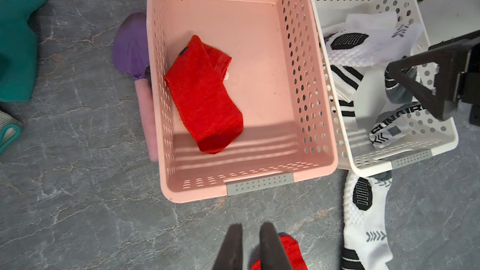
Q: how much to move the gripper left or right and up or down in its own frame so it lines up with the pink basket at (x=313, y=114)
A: 9.7 centimetres to the right; 4.4 centimetres down
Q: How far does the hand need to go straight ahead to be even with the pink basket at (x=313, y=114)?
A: approx. 20.9 centimetres
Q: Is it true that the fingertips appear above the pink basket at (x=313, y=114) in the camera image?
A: no
